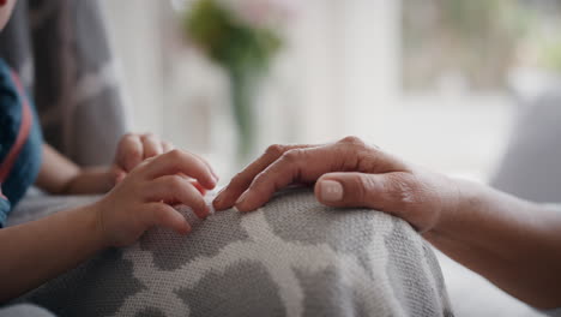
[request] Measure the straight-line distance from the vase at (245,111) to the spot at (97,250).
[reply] Best guess: 121.4 centimetres.
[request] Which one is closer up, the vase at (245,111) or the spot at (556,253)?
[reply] That would be the spot at (556,253).
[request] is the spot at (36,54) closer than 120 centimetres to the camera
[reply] Yes
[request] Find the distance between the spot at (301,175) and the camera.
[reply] Depth: 53.2 centimetres.
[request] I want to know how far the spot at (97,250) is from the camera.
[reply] 53.9 centimetres.
